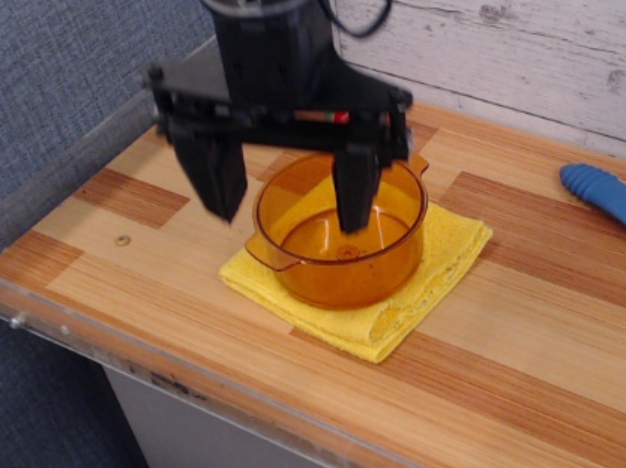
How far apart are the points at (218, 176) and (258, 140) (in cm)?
2.5
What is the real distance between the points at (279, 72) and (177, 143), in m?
0.06
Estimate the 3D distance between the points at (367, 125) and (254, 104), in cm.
4.1
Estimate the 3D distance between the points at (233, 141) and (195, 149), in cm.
1.5
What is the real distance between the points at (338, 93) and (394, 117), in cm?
2.2
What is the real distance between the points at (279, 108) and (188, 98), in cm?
4.4
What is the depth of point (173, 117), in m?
0.35
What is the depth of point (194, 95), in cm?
33.5
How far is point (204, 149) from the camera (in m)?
0.35
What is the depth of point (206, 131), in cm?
34.7
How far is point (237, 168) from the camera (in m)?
0.38
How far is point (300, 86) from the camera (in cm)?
32.3
